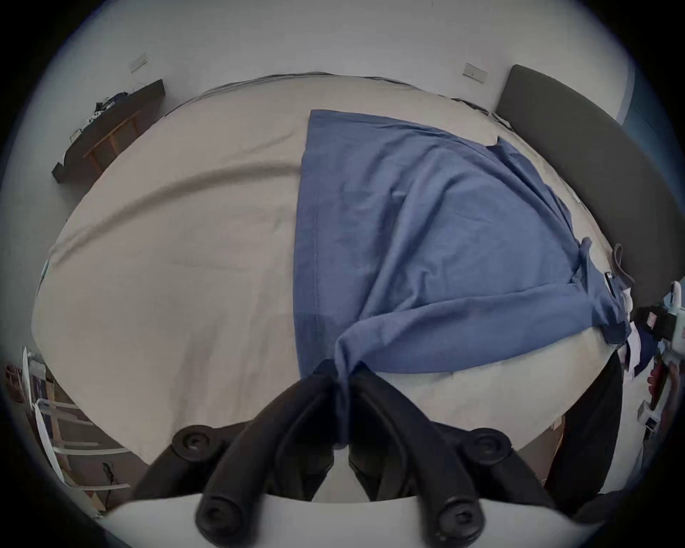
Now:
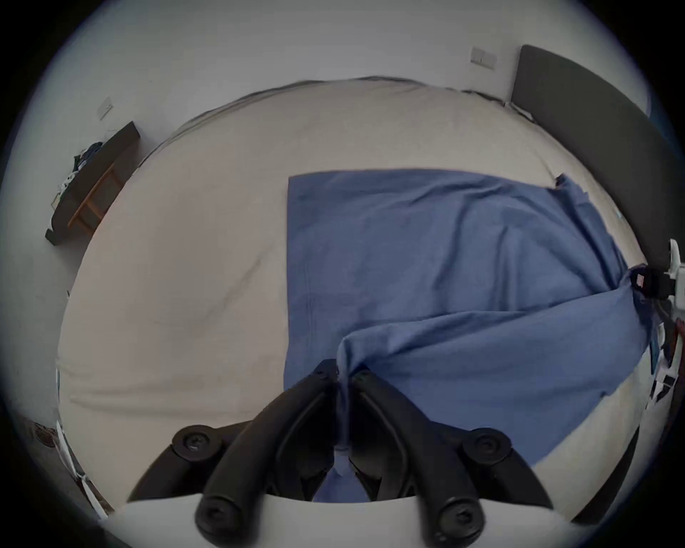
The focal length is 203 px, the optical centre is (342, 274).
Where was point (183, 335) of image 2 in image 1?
[234, 156]
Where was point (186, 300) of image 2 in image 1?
[239, 146]
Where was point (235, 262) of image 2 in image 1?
[277, 134]
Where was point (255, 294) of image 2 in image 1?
[289, 141]
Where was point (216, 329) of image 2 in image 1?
[261, 151]
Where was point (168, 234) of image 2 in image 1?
[221, 131]
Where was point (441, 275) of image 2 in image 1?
[391, 146]
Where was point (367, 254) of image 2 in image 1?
[352, 135]
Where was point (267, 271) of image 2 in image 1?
[297, 136]
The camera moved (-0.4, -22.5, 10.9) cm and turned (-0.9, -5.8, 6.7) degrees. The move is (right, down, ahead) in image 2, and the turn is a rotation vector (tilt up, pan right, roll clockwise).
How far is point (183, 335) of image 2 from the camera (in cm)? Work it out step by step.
In image 1: (234, 156)
Lens distortion: too large to triangulate
Depth by eye ≈ 15.3 cm
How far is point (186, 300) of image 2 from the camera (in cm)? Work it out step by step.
In image 1: (239, 146)
Lens distortion: too large to triangulate
Depth by eye ≈ 17.2 cm
